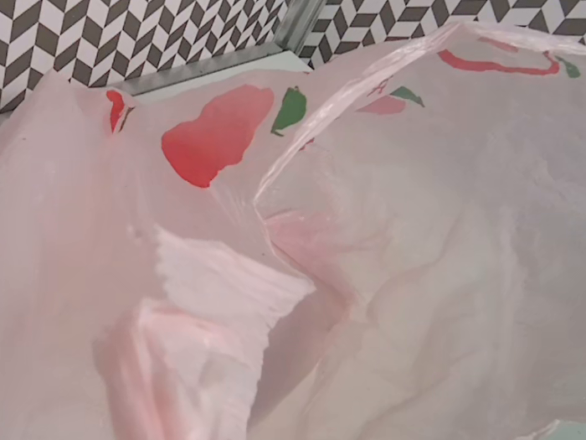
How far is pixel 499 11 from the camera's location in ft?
2.284

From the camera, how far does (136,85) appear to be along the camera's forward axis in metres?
0.547

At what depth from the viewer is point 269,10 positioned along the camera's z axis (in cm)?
70.8

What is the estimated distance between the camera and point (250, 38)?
2.346ft

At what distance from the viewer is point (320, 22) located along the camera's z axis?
787 millimetres

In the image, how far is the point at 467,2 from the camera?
70.6 cm

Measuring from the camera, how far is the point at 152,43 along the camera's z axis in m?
0.540
